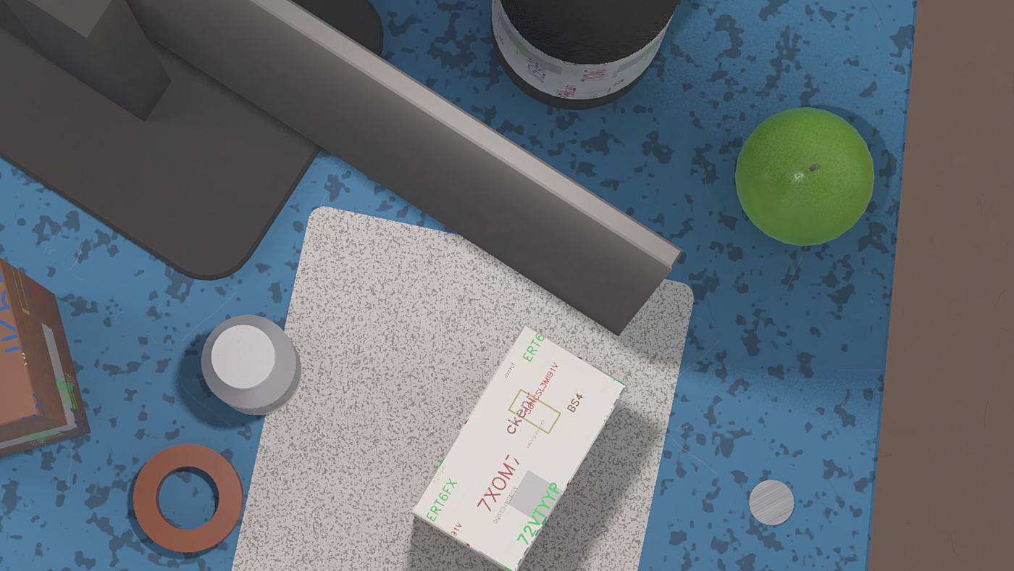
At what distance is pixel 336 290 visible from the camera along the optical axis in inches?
65.24

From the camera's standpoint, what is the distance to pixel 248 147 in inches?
65.06

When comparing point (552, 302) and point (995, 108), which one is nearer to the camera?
point (552, 302)

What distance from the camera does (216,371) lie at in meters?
1.531

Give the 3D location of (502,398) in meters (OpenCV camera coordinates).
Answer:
(-0.002, 0.052, 1.494)

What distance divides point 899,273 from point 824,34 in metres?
0.948

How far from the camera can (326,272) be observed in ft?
5.439

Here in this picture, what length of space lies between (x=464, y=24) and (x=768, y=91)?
0.527ft

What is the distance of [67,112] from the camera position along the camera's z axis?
1652 mm

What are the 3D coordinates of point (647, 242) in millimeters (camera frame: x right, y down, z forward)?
(50, -15, 1158)

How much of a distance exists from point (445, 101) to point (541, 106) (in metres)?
0.508

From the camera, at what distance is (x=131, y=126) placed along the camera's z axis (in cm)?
165.2

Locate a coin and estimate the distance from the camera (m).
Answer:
(771, 502), 1.651 m

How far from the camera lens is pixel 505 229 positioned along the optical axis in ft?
4.498

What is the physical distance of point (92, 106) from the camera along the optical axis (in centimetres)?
165.3

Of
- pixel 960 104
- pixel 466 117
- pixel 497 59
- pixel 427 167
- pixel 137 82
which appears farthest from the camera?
pixel 960 104

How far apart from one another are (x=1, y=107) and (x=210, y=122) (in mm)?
107
